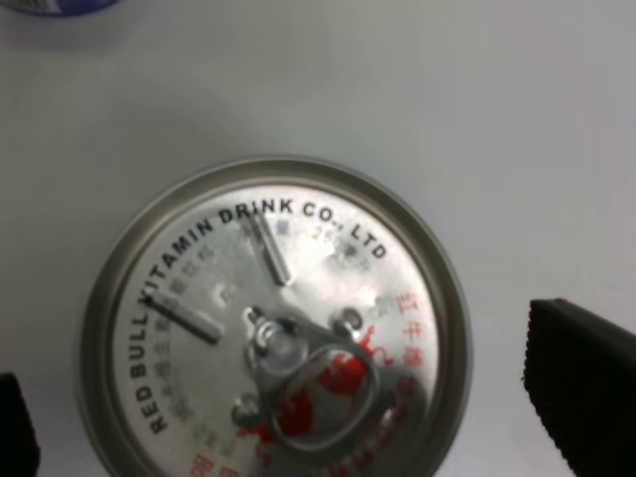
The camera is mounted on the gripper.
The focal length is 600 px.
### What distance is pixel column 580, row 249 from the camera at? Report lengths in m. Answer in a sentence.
The distance from the camera to pixel column 580, row 249 is 0.187 meters.

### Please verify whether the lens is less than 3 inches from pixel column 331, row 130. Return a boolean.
False

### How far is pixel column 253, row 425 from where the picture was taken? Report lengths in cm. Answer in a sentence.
The distance between the lens and pixel column 253, row 425 is 9.2 centimeters.

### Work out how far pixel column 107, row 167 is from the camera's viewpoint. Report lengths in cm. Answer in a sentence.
The distance from the camera to pixel column 107, row 167 is 17.0 centimeters.

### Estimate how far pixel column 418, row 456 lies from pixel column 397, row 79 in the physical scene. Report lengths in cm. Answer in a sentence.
The actual distance between pixel column 397, row 79 and pixel column 418, row 456 is close to 12.6 centimeters.

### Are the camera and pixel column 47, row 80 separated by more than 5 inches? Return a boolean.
True

